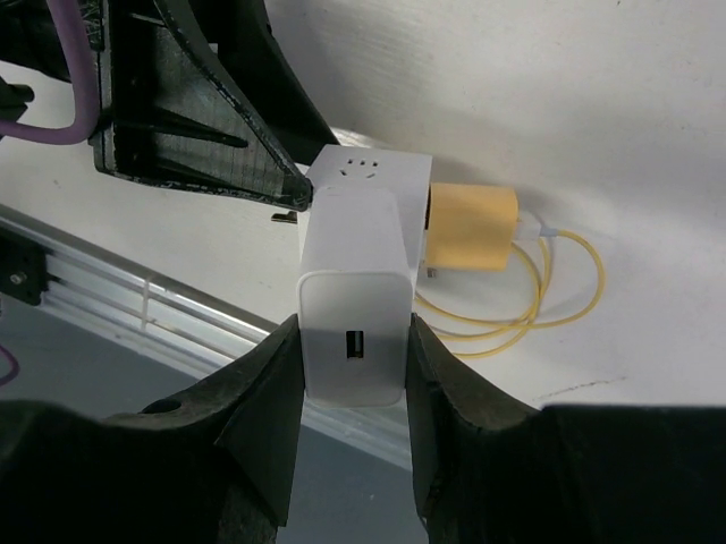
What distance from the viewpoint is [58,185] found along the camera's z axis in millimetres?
373

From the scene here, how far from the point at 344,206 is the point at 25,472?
4.82 inches

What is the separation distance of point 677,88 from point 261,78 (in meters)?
0.225

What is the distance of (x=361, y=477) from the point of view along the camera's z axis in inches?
17.47

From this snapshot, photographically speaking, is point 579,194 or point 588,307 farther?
point 588,307

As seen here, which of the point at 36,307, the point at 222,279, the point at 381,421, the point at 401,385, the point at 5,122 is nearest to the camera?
the point at 401,385

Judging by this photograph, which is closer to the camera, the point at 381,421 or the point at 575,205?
the point at 575,205

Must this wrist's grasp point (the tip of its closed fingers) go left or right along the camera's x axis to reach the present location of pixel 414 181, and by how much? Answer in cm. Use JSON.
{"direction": "right", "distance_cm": 2.6}

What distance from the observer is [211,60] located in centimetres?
17.0

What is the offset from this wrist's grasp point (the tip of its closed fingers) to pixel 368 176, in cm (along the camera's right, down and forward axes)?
(0.3, -6.3, 6.4)

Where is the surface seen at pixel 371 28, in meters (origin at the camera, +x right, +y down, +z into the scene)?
(0.000, -0.143, 0.263)

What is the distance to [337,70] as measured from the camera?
10.95 inches

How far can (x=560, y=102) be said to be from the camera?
0.843 feet

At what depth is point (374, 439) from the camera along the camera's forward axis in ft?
1.352

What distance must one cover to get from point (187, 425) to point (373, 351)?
74 mm

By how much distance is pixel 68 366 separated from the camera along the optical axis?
481 mm

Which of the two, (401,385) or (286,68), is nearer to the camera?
(401,385)

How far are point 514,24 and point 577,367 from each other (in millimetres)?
240

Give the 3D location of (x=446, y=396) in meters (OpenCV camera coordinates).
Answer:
(0.014, 0.023, 0.082)

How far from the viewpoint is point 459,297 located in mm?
329

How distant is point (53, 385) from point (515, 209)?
0.547 meters

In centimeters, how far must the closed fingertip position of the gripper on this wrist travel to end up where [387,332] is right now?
2.4

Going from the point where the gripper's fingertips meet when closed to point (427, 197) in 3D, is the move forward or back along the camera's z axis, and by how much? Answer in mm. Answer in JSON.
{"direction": "forward", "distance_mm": 55}

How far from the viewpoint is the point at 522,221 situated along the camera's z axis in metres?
0.293

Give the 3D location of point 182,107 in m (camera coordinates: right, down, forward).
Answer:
(-0.076, -0.065, 0.177)

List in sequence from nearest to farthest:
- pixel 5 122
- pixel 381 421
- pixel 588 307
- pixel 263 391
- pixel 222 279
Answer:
1. pixel 263 391
2. pixel 5 122
3. pixel 588 307
4. pixel 222 279
5. pixel 381 421

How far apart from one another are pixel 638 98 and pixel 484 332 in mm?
181
